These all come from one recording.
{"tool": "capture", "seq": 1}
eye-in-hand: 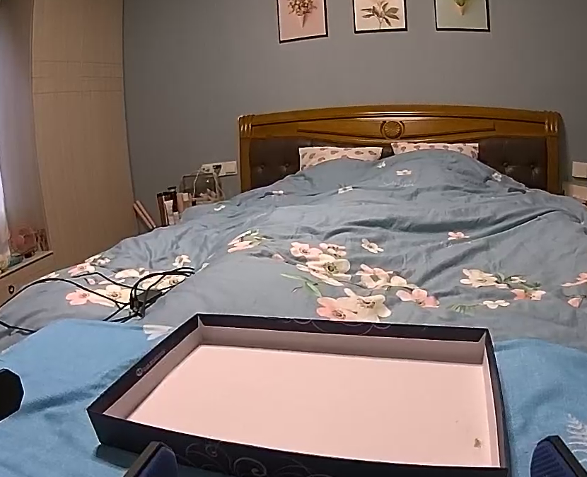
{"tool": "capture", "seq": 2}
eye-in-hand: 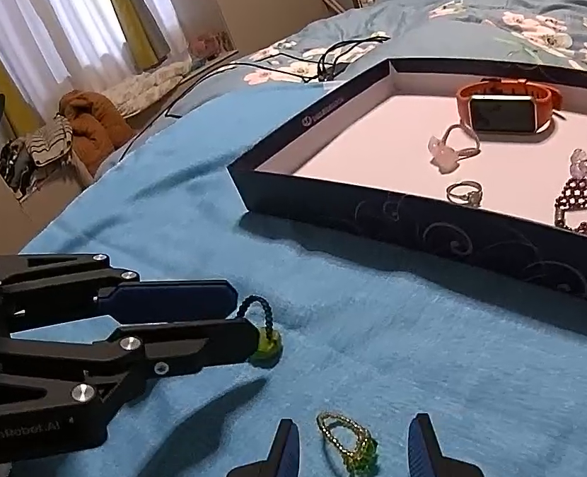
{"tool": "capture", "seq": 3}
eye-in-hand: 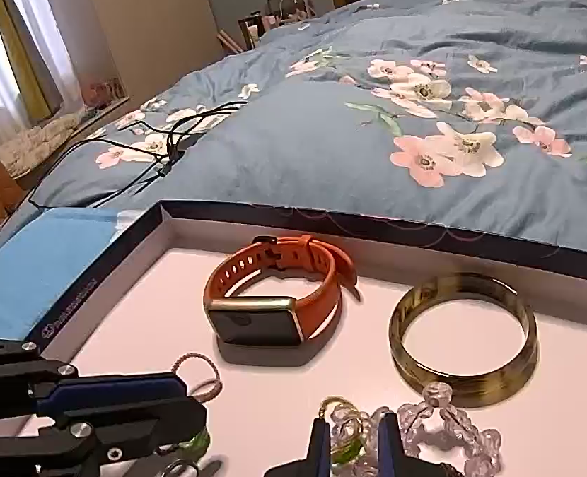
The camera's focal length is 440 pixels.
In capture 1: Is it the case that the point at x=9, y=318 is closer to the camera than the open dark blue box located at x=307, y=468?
nope
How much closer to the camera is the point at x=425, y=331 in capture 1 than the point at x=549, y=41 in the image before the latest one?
0.23 m
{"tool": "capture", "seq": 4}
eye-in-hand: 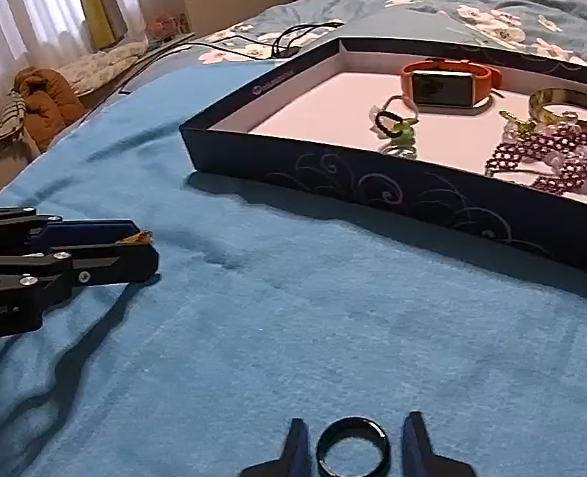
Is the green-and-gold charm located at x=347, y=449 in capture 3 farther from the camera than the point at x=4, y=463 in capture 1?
nope
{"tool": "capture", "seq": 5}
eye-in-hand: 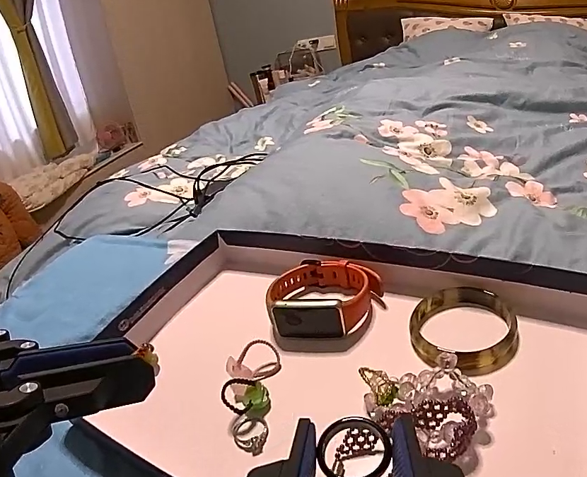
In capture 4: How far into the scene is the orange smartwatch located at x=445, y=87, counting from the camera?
roughly 0.26 m
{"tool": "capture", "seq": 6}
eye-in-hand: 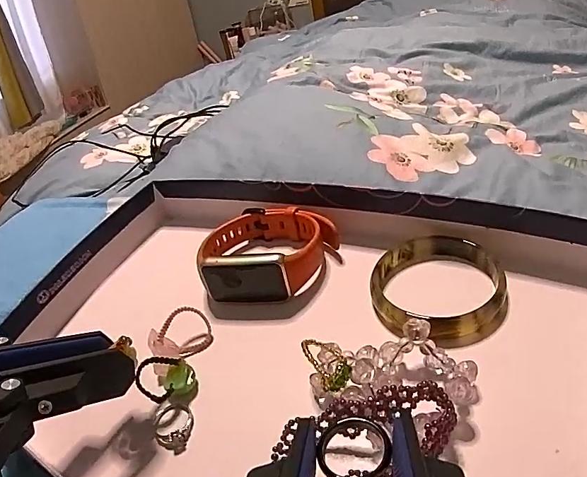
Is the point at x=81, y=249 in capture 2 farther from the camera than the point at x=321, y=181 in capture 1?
nope
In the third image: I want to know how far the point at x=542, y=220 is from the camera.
roughly 0.34 m
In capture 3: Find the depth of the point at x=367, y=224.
roughly 0.21 m
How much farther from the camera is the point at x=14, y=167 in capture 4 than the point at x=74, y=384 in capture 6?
1.61 m
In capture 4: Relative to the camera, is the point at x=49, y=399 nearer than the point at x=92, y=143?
yep
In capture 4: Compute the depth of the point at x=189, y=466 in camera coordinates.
roughly 0.12 m
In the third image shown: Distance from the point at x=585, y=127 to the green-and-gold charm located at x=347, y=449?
roughly 0.62 m
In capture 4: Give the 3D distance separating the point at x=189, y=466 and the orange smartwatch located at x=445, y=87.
roughly 0.26 m
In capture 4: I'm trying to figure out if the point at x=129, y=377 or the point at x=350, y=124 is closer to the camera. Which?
the point at x=129, y=377
